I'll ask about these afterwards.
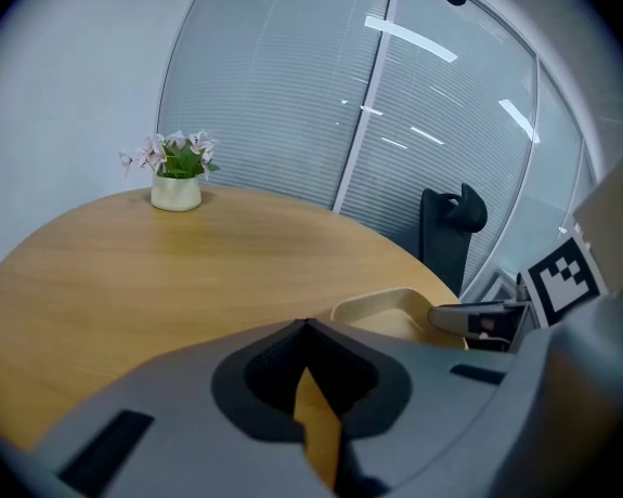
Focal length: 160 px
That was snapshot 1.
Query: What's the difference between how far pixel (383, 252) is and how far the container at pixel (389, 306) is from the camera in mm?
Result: ~197 millimeters
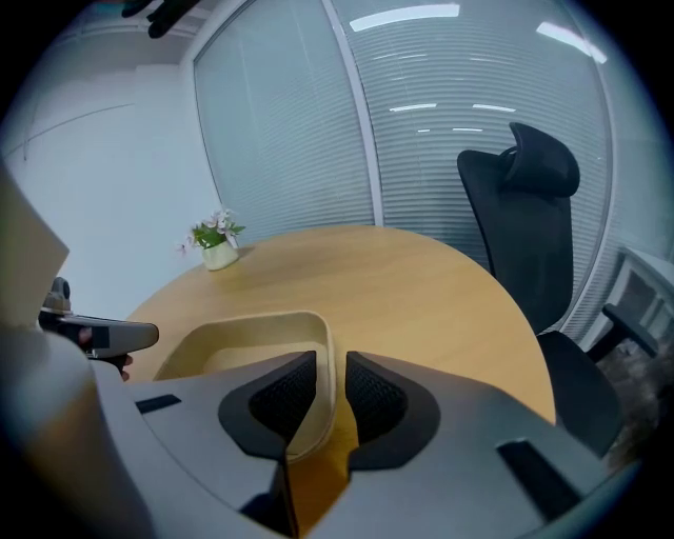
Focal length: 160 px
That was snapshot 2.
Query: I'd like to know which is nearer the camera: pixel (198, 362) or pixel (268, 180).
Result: pixel (198, 362)
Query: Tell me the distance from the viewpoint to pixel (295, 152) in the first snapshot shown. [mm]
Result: ~617 millimeters
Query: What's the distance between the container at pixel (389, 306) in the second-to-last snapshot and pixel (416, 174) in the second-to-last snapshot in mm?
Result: ~684 millimeters
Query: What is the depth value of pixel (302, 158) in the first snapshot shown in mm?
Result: ~628 millimeters
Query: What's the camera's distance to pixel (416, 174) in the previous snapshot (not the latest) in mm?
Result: ~622 millimeters
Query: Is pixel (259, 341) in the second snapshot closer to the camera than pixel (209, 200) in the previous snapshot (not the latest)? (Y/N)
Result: Y
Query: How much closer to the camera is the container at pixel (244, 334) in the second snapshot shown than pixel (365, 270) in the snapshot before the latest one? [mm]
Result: 159 millimeters
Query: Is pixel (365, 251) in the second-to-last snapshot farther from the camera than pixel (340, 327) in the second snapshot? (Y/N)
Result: Y
